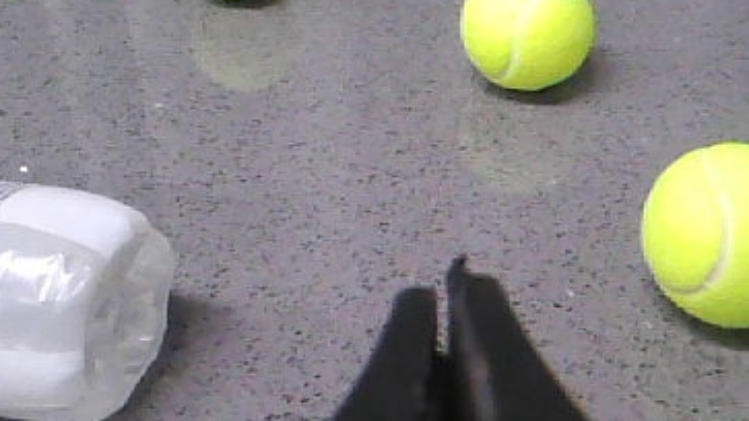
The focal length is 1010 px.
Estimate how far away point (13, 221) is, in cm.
32.4
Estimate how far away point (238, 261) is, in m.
0.41
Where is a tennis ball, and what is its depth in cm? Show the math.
Pixel: (737, 217)
Endpoints: (737, 143), (737, 327)
Size in pixels = 327 - 143 = 184 px
Physical size ~ 6.4 cm
Distance = focal length * physical size / size in pixels = 1010 * 6.4 / 184 = 35.1 cm
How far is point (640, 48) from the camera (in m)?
0.57
